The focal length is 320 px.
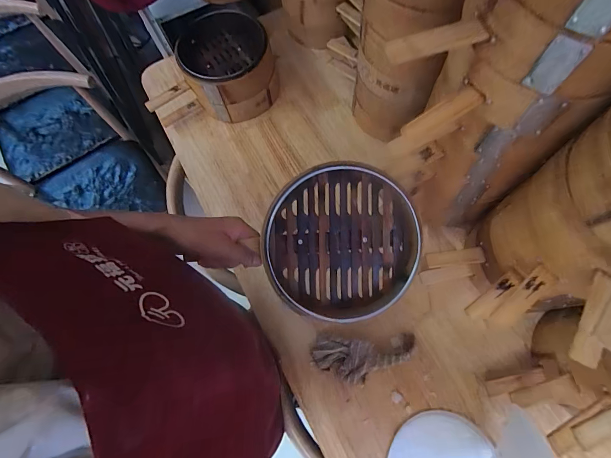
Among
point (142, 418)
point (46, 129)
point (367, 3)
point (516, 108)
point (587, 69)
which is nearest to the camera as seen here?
point (142, 418)

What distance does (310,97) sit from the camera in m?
0.765

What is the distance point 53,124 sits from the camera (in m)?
1.186

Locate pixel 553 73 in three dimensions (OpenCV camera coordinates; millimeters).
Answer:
(230, -144, 290)

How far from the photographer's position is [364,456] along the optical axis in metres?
0.517

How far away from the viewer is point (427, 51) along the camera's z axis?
0.304 m

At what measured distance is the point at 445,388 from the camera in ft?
1.753

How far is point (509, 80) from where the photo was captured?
1.059 ft

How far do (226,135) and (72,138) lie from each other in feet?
2.591

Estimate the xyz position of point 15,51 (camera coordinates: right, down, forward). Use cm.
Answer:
(-109.9, -67.5, 129.4)

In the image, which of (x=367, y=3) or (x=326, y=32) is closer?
(x=367, y=3)

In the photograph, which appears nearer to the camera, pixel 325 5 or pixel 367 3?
pixel 367 3

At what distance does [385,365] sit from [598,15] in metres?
0.498

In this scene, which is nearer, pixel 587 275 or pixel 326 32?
pixel 587 275

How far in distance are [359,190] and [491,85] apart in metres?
0.184

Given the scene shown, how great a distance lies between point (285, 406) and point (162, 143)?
1.196 metres

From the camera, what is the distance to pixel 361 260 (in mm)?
425

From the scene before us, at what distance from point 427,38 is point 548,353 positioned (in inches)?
20.24

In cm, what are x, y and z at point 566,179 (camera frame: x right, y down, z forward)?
(28.5, -5.4, 34.1)

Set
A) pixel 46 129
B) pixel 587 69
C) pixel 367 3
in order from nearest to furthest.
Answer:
pixel 587 69 → pixel 367 3 → pixel 46 129

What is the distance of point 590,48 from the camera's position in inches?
10.32

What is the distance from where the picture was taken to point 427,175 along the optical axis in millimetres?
520

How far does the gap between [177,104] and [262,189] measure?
0.278 meters
